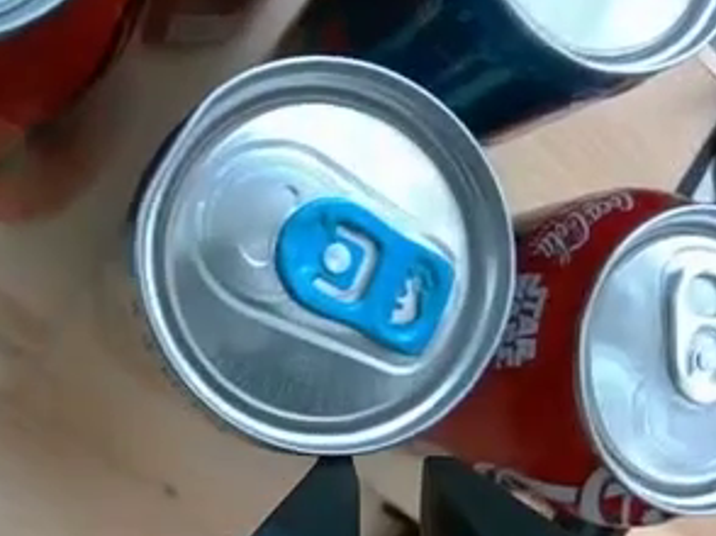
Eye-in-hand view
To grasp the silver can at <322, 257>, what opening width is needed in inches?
roughly 2.0 in

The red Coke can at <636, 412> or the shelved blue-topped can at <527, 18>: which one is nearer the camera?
Looks like the shelved blue-topped can.

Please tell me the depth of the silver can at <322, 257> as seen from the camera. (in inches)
3.9 in or so.

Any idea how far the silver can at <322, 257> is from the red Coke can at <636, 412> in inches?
About 2.6 in, straight-line.

